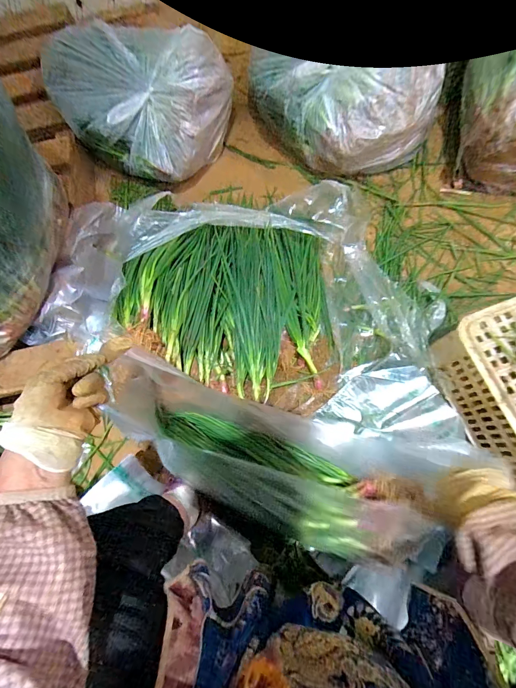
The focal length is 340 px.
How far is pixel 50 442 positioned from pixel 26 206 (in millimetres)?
495

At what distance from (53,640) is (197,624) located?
0.156 m

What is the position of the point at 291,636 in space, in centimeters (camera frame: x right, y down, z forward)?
(3.8, 33.9, 39.3)

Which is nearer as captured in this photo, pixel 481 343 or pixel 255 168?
pixel 481 343

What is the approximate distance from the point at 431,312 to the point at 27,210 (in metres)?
0.815

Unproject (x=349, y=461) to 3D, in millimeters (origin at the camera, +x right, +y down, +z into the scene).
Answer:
(170, 218, 629)

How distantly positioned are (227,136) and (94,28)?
1.210 ft

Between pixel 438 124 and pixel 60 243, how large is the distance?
39.19 inches

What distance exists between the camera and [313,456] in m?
0.618

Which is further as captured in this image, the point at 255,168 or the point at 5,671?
the point at 255,168

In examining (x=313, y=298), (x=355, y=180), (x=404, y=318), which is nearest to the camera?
(x=404, y=318)

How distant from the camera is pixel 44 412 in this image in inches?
11.76

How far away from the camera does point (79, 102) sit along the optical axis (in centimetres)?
79.2

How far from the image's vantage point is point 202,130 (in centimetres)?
81.3

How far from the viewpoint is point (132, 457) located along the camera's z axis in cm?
67.2

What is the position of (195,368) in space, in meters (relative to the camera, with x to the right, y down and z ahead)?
(-0.116, 0.045, 0.624)

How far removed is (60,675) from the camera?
0.798 feet

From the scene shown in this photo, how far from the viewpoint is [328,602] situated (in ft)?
1.676

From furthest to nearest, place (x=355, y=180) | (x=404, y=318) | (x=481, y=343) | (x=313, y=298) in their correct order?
(x=355, y=180) → (x=313, y=298) → (x=404, y=318) → (x=481, y=343)

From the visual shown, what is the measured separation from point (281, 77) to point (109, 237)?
1.790 ft

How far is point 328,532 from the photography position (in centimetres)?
51.9

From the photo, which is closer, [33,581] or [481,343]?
[33,581]

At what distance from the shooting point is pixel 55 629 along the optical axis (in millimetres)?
253
